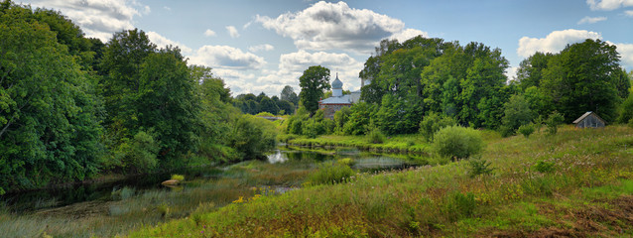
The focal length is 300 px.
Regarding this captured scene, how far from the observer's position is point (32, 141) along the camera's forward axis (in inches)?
568

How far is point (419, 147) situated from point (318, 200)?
35.0 m

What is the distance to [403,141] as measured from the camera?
158ft

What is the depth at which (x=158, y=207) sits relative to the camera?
1275 centimetres

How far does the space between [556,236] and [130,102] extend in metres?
27.8

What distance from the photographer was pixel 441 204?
6812 millimetres

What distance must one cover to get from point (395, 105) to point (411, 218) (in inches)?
1938

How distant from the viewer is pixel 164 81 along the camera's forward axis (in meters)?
25.1

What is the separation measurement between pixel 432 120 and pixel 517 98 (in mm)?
10955

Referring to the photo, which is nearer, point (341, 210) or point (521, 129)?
point (341, 210)

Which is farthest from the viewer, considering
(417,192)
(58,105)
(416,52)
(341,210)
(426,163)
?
(416,52)

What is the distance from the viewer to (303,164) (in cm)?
2827

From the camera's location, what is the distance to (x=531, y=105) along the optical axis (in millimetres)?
42812

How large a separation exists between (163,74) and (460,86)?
1661 inches

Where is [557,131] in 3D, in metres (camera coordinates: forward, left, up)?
(25.47, -20.37, -1.05)

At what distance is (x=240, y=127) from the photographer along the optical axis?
3766 cm

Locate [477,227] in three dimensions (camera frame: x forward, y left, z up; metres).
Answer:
(5.65, -3.03, -2.04)

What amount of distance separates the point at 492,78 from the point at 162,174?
146ft

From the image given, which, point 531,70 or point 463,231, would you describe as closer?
point 463,231

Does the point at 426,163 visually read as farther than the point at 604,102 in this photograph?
No

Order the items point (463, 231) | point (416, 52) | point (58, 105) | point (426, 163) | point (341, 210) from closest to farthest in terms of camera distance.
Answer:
point (463, 231)
point (341, 210)
point (58, 105)
point (426, 163)
point (416, 52)

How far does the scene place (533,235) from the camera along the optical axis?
198 inches

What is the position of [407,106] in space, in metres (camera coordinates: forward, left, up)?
(53.41, -16.11, 2.20)
